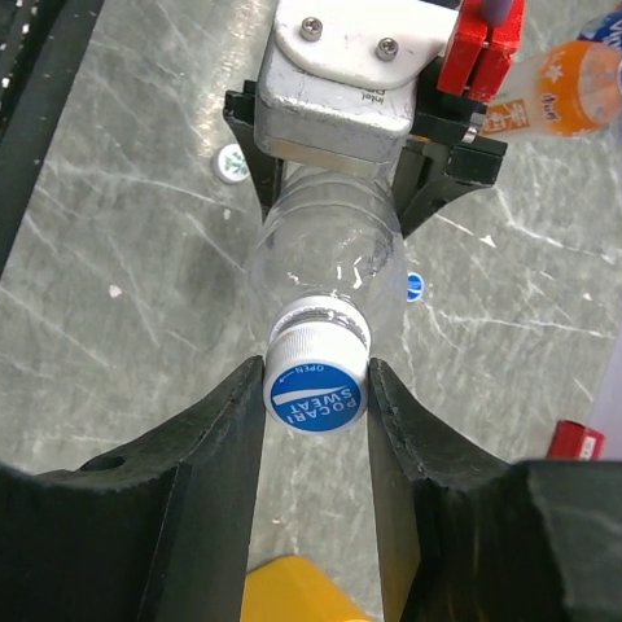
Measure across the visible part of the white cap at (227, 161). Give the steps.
True span ≈ 2.9 cm
Endpoints: (223, 147), (235, 183)
Span in the image = sqrt((235 - 223)^2 + (183 - 147)^2) = 38 px
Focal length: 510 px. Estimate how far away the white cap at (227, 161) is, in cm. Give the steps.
Distance from the camera = focal length * true span / span in the image = 510 * 2.9 / 38 = 38.9 cm
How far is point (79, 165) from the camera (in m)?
0.363
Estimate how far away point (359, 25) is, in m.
0.132
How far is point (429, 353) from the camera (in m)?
0.547
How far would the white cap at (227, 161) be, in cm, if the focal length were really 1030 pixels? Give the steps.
Distance from the camera = focal length * true span / span in the image = 1030 * 2.9 / 38 = 78.6 cm
